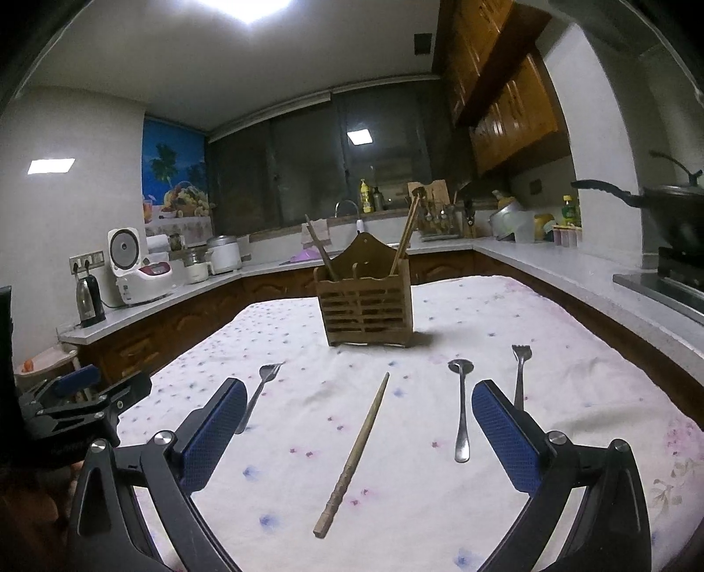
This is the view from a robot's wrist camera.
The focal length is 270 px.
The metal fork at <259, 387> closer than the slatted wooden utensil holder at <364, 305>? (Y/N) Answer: Y
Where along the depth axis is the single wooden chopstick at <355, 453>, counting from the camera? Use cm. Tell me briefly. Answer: The single wooden chopstick at <355, 453> appears at a camera distance of 21.9 cm.
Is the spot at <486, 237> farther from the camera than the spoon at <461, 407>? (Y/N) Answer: Y
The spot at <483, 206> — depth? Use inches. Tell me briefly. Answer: The depth of the spot at <483, 206> is 68.8 in.
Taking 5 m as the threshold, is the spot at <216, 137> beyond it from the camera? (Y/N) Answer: N
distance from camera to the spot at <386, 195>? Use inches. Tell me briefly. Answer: The distance between the lens and the spot at <386, 195> is 79.1 in.
